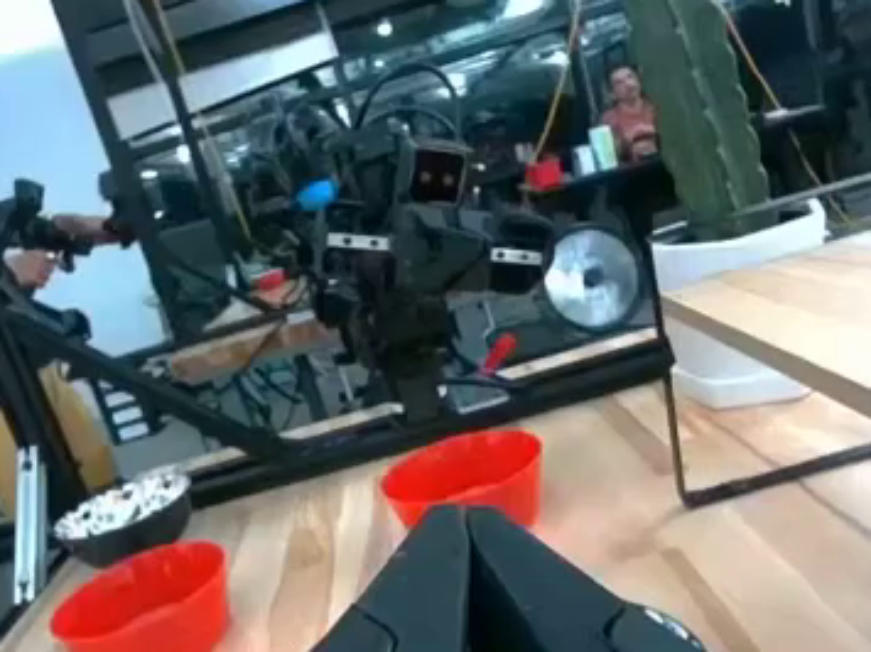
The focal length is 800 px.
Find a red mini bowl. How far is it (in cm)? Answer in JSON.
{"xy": [158, 589], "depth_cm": 58.2}
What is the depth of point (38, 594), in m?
0.707
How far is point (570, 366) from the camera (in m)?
0.815
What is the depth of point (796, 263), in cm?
42.4
